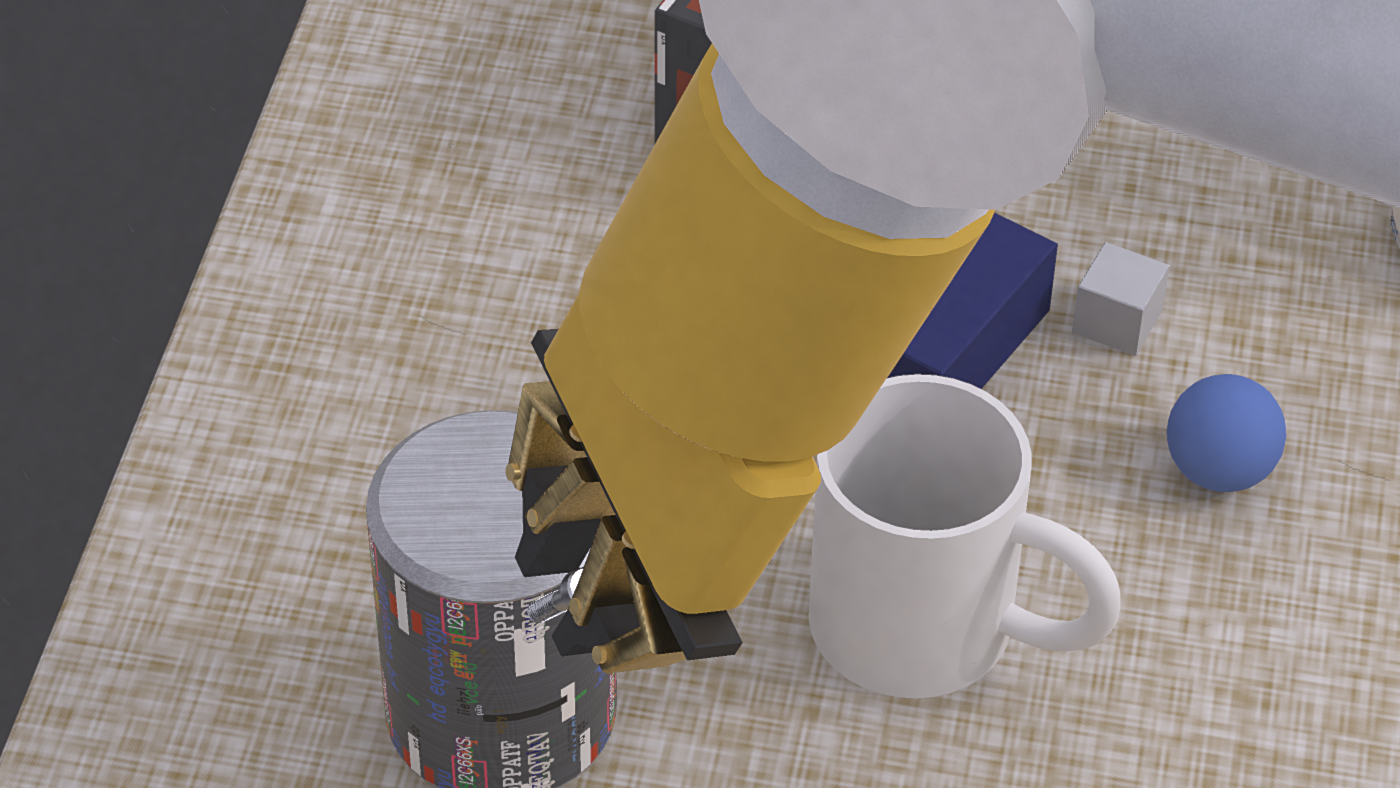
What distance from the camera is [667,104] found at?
1286mm

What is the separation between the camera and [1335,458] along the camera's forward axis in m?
1.222

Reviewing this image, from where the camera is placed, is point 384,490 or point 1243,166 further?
point 1243,166

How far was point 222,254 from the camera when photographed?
128.0cm

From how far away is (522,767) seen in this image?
3.635 feet

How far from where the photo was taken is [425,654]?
1.072m

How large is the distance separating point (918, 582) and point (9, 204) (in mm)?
1356

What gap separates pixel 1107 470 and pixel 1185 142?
0.164 m

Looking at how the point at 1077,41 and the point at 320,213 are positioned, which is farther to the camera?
the point at 320,213

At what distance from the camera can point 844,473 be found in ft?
3.777

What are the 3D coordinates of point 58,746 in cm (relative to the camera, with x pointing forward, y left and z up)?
(113.7, 20.4, -11.2)

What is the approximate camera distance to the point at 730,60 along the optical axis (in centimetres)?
76.2

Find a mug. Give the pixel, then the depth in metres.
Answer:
[936, 582], 1.108 metres

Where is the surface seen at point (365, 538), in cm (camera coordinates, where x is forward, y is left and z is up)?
(119.5, 11.2, -4.8)

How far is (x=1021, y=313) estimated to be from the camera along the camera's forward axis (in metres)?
1.240

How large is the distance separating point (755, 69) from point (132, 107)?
5.575 ft

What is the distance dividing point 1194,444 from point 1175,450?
1.0 cm

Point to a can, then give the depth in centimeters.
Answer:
(472, 622), 105.1 centimeters

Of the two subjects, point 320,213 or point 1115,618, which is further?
point 320,213
